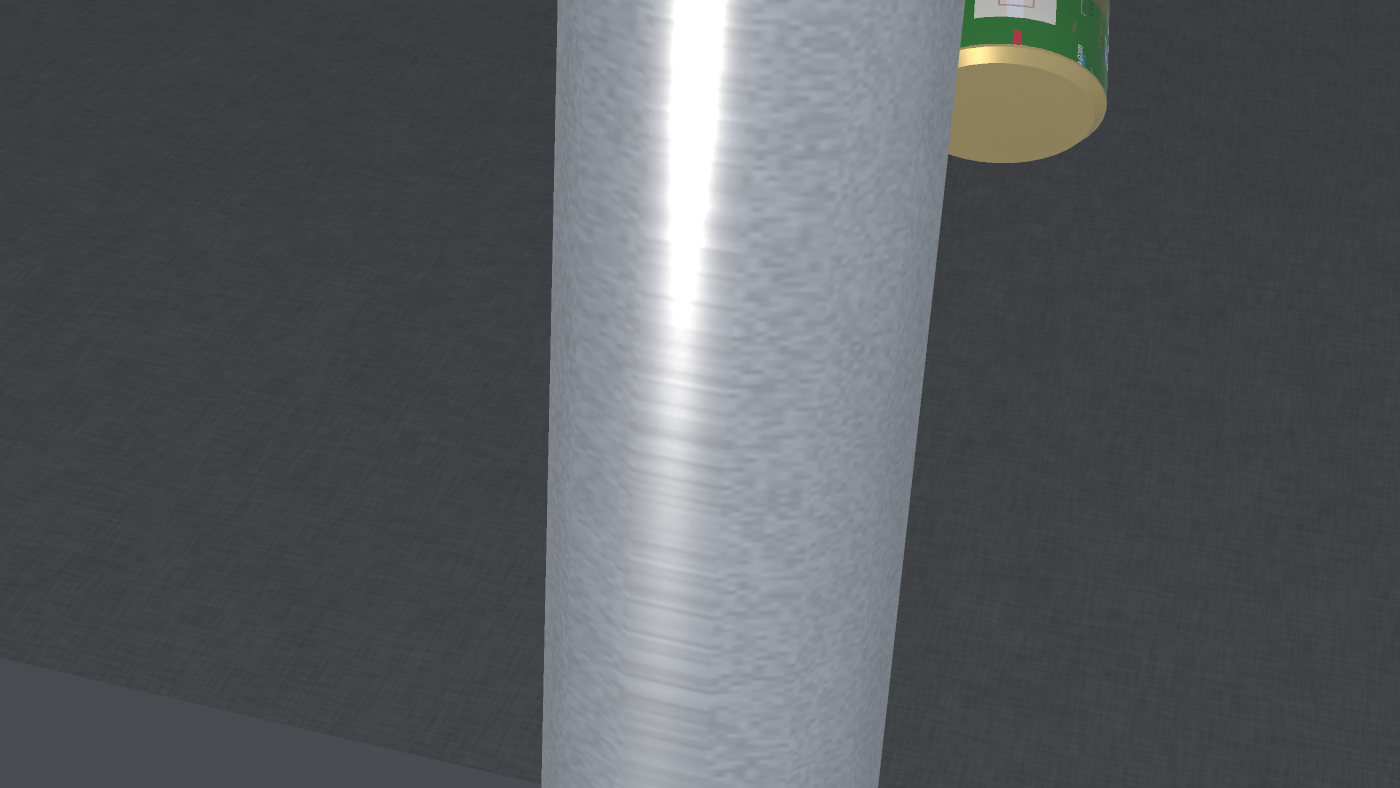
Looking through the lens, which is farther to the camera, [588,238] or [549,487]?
[549,487]

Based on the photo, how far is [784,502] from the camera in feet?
0.831

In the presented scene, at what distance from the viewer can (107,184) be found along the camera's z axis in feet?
7.902

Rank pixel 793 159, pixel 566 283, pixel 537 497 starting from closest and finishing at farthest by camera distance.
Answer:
pixel 793 159 < pixel 566 283 < pixel 537 497

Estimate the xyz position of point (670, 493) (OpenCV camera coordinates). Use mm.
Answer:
(-4, 12, 254)

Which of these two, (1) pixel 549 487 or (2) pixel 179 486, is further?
(2) pixel 179 486

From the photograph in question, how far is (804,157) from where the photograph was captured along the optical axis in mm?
233

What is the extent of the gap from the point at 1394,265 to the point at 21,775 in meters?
1.910

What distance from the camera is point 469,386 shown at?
83.06 inches

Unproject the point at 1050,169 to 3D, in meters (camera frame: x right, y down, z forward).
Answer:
(0.414, -0.265, 2.452)

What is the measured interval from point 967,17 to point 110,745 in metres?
0.381

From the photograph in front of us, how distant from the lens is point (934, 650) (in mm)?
1815

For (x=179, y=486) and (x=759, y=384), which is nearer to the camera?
(x=759, y=384)

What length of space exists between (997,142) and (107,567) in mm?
1337

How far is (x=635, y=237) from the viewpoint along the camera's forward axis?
241 millimetres

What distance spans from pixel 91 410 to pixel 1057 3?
5.101 feet

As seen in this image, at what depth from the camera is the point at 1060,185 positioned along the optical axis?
7.951 ft

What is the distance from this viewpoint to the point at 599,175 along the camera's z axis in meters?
0.242

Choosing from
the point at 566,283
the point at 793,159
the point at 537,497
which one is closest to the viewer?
the point at 793,159

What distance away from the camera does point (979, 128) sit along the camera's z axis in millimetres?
741

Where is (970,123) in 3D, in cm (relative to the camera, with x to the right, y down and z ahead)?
(9.6, -9.6, 73.8)

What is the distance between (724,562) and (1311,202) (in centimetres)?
226.8

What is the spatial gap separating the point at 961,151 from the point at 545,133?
5.868 ft
